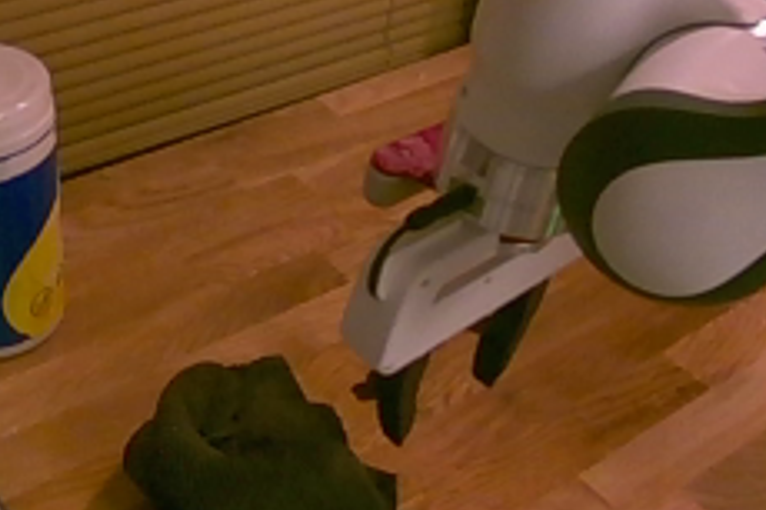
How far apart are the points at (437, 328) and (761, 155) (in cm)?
24.0
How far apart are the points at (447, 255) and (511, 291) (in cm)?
9.5
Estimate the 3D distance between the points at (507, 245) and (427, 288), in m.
0.057
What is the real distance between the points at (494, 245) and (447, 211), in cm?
4.4
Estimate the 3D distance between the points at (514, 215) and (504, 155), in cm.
3.6
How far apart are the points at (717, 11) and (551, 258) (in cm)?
21.0
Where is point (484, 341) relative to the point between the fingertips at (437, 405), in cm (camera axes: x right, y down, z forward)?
3.0, -3.7, 1.3
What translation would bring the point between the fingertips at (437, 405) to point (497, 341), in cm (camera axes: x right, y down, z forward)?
3.8, -3.9, 0.4
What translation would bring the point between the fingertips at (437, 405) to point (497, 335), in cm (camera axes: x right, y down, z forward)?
3.7, -4.3, 0.2
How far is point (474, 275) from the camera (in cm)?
71.9
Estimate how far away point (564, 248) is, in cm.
78.1
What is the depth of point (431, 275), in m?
0.675
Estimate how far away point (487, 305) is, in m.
0.747
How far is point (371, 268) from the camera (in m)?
0.684
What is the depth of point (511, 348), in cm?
83.1
